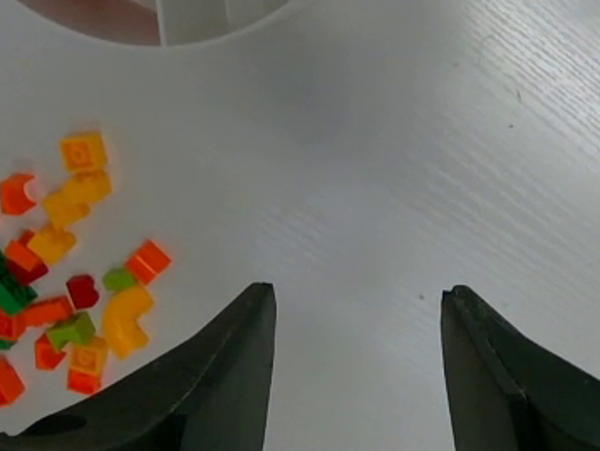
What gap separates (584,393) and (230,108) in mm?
245

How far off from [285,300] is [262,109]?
0.097 m

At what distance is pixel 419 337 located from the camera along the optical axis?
331 millimetres

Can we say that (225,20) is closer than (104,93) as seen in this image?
Yes

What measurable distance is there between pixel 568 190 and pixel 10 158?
266mm

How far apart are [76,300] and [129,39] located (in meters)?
0.179

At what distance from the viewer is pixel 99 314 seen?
35.8 cm

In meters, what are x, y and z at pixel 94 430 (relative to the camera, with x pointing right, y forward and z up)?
(-0.022, 0.074, -0.022)

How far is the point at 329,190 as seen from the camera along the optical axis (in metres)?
0.311

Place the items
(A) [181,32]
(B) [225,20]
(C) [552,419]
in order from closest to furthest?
(C) [552,419], (A) [181,32], (B) [225,20]

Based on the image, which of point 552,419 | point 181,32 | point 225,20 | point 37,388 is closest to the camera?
point 552,419

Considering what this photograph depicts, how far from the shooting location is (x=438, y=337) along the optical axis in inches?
12.97

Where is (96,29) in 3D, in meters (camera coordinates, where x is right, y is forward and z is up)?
(-0.065, 0.216, 0.063)

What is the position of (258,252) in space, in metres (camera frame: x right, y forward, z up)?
(-0.019, 0.329, -0.013)

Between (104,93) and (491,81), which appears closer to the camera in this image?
(491,81)

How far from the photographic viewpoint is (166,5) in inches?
7.92

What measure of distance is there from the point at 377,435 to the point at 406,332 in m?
0.065

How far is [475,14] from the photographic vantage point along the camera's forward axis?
27.0 centimetres

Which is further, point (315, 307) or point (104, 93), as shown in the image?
point (315, 307)

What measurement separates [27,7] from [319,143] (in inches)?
5.36

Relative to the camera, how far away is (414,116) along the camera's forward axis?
0.954 ft

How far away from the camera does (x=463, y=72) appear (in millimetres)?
280

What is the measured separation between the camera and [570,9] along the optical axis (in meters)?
0.262
